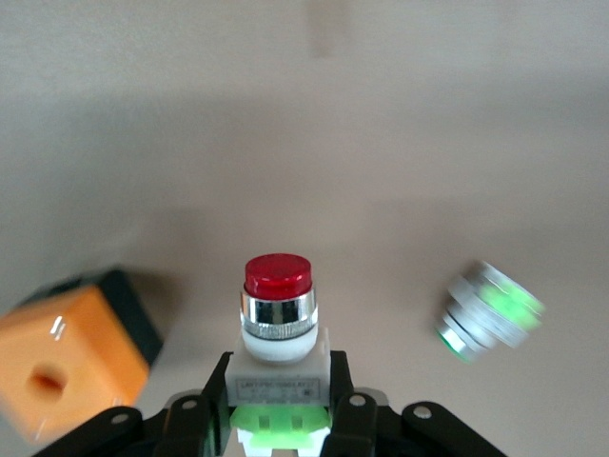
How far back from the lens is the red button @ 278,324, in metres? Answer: 0.126 metres.
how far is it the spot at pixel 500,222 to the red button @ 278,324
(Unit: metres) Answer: 0.186 metres.
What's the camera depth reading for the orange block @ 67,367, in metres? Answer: 0.216 metres.
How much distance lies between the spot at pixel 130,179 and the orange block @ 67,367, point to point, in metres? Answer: 0.119 metres.
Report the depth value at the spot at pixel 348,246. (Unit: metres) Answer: 0.253 metres.
